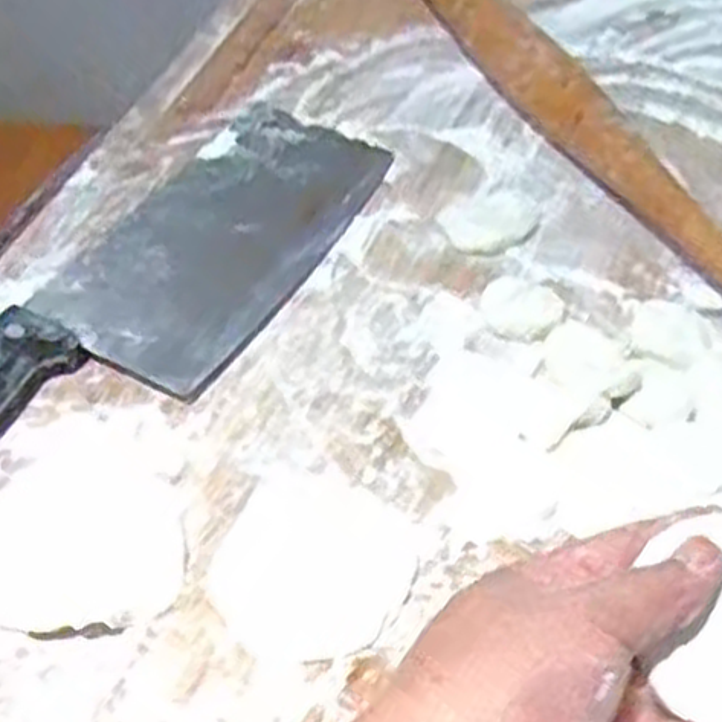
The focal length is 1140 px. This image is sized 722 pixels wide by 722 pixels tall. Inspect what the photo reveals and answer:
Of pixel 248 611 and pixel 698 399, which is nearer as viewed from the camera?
pixel 248 611

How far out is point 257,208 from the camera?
0.546 meters

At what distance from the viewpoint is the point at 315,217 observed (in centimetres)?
54.5

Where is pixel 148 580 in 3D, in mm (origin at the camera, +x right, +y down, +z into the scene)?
(-75, 77, 391)

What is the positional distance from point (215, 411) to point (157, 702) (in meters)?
0.131

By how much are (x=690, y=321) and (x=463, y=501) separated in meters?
0.143

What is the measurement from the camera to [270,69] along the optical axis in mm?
637

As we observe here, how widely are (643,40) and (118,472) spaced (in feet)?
1.344

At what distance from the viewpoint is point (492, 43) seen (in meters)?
0.611

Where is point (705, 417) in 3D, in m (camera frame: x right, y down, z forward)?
(0.135, 0.023, 0.455)

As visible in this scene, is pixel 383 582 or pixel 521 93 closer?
pixel 383 582

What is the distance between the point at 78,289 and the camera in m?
0.493

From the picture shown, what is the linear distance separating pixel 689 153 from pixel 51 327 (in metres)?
0.325

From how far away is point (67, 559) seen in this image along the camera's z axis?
0.394 metres

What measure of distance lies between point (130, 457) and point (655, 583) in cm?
21.4

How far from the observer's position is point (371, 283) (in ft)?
1.693

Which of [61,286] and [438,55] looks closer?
[61,286]

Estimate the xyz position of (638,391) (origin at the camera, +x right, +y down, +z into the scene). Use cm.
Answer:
(11.0, 1.3, 45.9)

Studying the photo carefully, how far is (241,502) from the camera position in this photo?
423 millimetres

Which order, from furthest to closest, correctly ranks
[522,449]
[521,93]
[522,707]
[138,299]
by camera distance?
[521,93] > [138,299] > [522,449] > [522,707]

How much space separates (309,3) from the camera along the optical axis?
69.6cm

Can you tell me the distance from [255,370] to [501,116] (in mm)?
223

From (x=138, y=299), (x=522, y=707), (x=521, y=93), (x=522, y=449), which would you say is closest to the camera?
(x=522, y=707)
